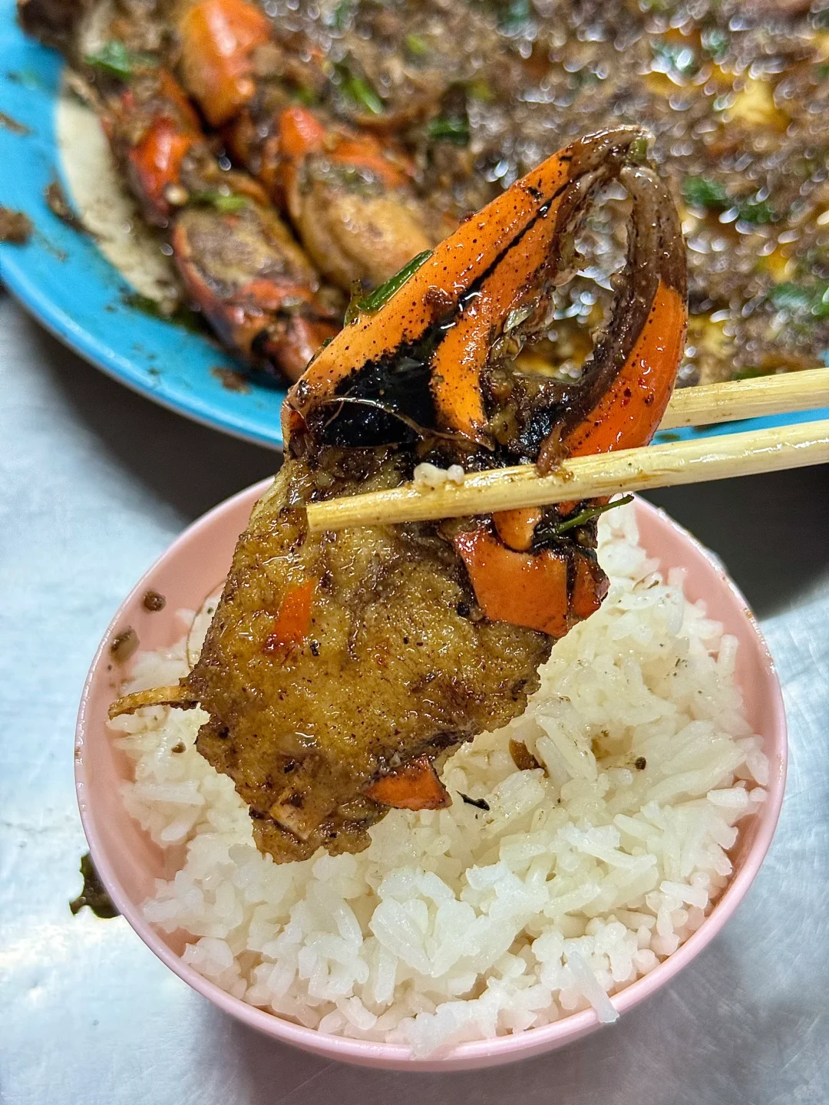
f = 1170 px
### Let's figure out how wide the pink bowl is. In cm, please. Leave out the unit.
12.0

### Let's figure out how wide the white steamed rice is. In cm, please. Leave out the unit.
9.9

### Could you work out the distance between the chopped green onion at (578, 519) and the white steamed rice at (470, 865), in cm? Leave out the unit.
6.8

